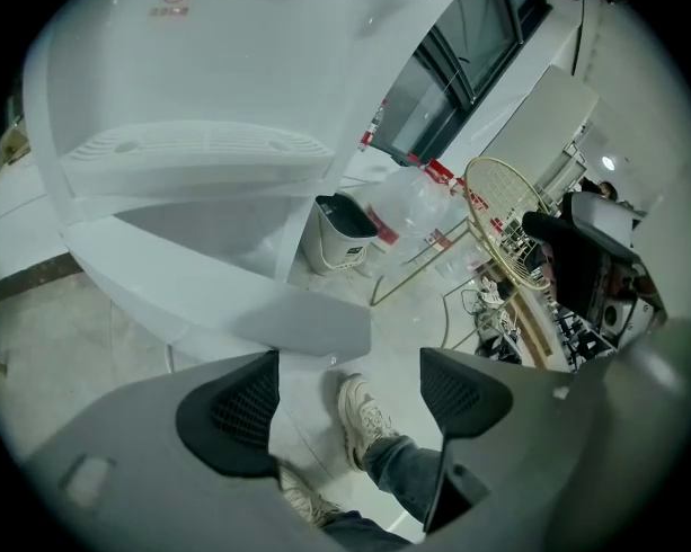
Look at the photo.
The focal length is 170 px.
(1) depth check: pixel x=316, y=382 vs pixel x=295, y=216, which is farther
A. pixel x=295, y=216
B. pixel x=316, y=382
Solution: B
(2) Need depth of pixel x=400, y=175 from the camera.
A. 109 centimetres
B. 25 centimetres
C. 228 centimetres
D. 52 centimetres
Solution: D
(3) distance camera pixel x=355, y=257
A. 94 centimetres
B. 40 centimetres
C. 62 centimetres
D. 26 centimetres
Solution: C
(4) How much distance lies between pixel x=316, y=382 and pixel x=383, y=241, point to point?
A. 120 centimetres
B. 78 centimetres
C. 52 centimetres
D. 182 centimetres
Solution: C
(5) Measured from the camera, is pixel x=402, y=188 farther than pixel x=383, y=241?
A. Yes
B. No
Solution: B
(6) Estimate how far from the lens pixel x=342, y=217 is.
A. 23 centimetres
B. 14 centimetres
C. 65 centimetres
D. 39 centimetres
Solution: C
(7) Between pixel x=402, y=188 and pixel x=400, y=175, what's the distance?
A. 4 centimetres
B. 2 centimetres
C. 3 centimetres
D. 6 centimetres
Solution: D
